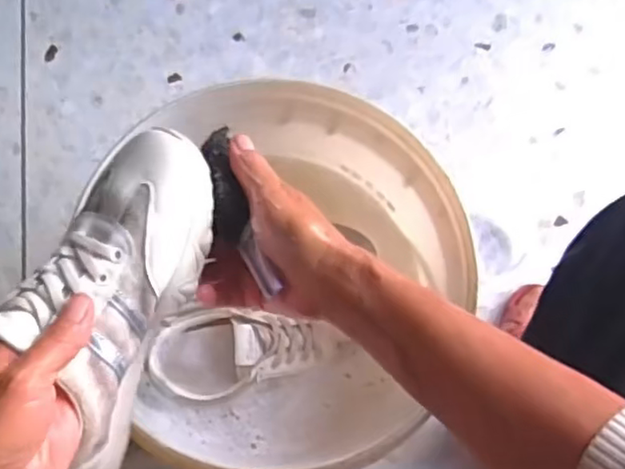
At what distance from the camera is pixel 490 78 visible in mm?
956

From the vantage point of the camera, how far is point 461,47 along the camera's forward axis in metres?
0.97

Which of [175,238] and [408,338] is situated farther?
[175,238]

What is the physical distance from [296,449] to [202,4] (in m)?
0.68

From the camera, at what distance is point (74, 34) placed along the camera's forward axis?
0.91 m

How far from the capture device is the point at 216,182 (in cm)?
41.1

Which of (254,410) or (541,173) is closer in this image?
(254,410)

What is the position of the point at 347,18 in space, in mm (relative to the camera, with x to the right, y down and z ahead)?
(48, -316, 968)

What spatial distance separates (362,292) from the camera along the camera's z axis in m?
0.35

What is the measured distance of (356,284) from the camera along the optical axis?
1.173 feet

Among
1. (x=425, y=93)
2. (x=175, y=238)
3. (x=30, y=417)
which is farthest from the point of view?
(x=425, y=93)

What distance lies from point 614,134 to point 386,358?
2.401 feet

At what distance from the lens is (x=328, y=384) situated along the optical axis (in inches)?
22.27

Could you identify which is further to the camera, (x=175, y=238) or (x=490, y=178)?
(x=490, y=178)

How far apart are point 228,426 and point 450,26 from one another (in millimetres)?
695

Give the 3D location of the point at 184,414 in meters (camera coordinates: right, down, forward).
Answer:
(-0.115, 0.163, 0.546)

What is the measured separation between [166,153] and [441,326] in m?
0.19

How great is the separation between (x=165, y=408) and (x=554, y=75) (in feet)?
2.43

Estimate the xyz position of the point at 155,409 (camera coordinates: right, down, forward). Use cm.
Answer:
(-14.1, 15.7, 54.2)

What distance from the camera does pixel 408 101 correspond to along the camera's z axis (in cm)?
93.9

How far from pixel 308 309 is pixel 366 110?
21.3cm

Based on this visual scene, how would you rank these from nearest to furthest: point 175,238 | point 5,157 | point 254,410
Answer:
point 175,238 < point 254,410 < point 5,157

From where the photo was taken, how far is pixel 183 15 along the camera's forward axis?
93.9cm
